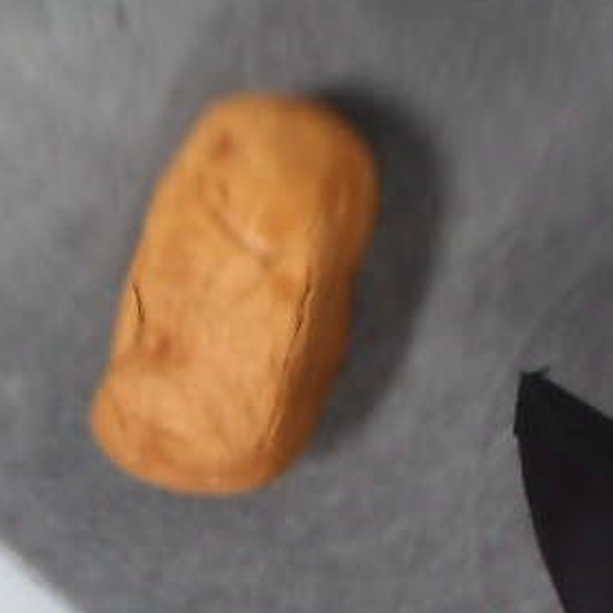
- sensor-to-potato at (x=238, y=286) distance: 206 millimeters.
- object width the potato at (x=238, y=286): 52 millimeters.
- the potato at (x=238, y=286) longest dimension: 89 millimeters.
